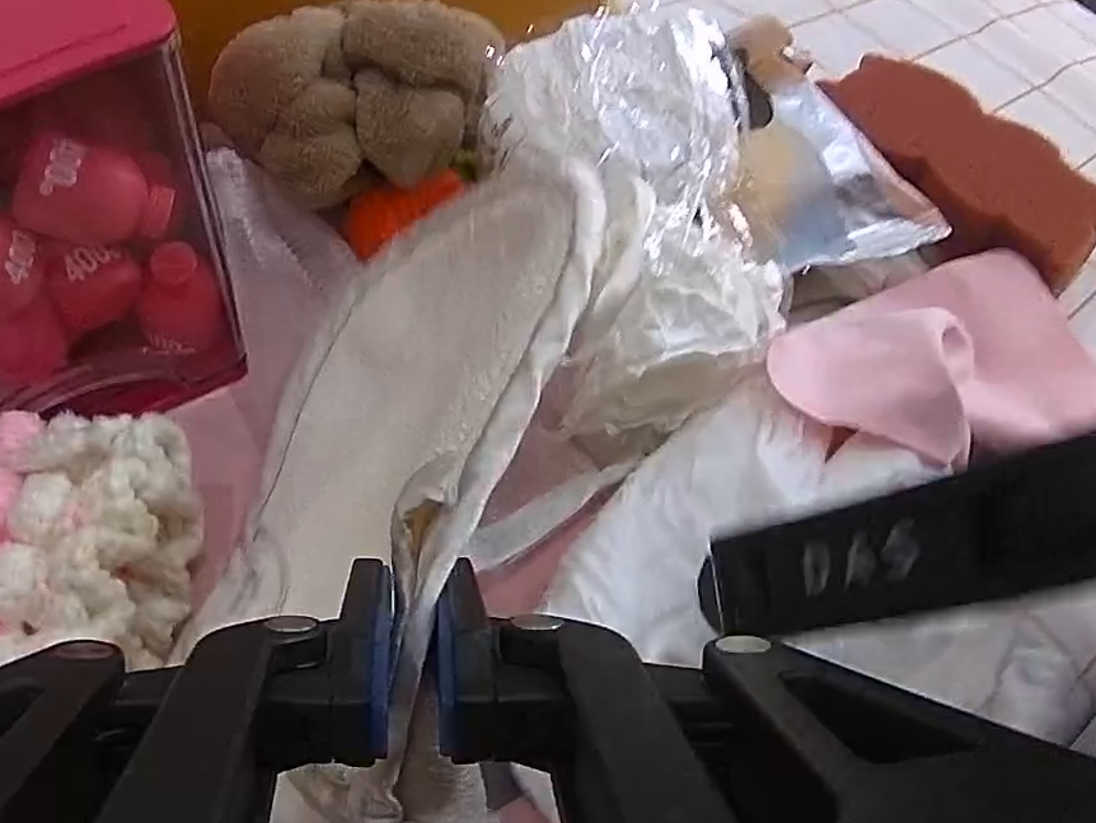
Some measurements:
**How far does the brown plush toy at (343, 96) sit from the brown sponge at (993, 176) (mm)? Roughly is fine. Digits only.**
220

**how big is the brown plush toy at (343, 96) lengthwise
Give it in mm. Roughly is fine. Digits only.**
75

